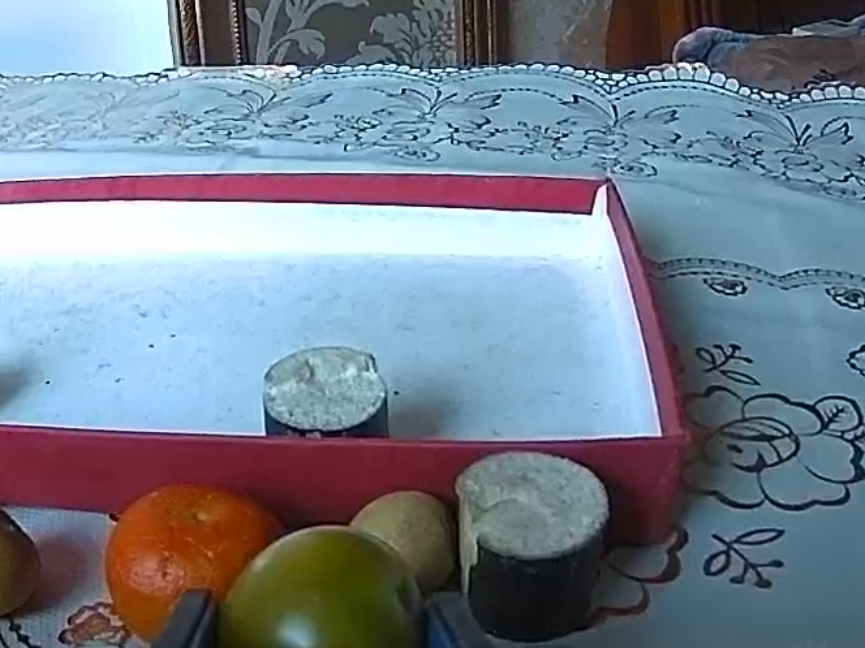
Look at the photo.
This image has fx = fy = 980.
- Pulled directly away from the camera, would the green tomato @ [322, 617] lead the way ahead of the dark cut cylinder @ [330, 388]?
- no
- Suppose a lens blur is added that grows stronger with distance from the camera. Which of the dark cut cylinder @ [330, 388] or the green tomato @ [322, 617] would be less blurred?
- the green tomato
- Suppose the image is mirrored top-to-bottom; is the dark cut cylinder @ [330, 388] then positioned higher in it than the green tomato @ [322, 617]?
- no
